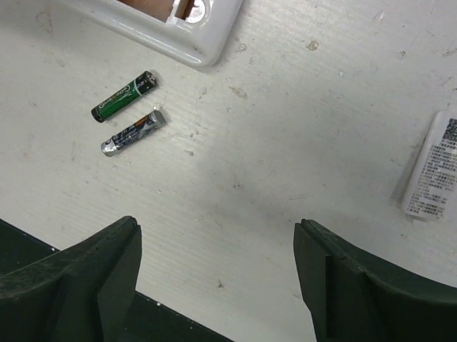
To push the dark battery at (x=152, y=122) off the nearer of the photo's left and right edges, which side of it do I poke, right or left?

right

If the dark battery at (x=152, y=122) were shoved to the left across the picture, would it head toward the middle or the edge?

the edge

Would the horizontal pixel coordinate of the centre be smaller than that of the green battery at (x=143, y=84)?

no

